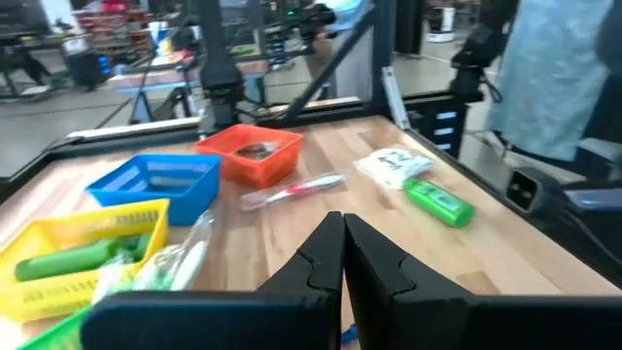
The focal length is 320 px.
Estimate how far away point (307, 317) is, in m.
0.034
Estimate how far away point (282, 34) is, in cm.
182.2
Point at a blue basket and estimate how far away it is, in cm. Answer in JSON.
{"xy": [178, 178], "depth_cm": 48.2}
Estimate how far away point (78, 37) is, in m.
3.588
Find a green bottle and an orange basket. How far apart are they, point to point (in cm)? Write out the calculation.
Green bottle: at (437, 200), depth ≈ 38.1 cm
Orange basket: at (245, 170), depth ≈ 46.4 cm
Offset across the image ≈ 25.4 cm
Depth offset = 46.4 - 38.1 = 8.3 cm
Straight-line distance = √(offset across the image² + depth offset²) = √(25.4² + 8.3²) = 26.7 cm
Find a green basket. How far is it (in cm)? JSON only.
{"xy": [61, 336], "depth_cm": 22.3}
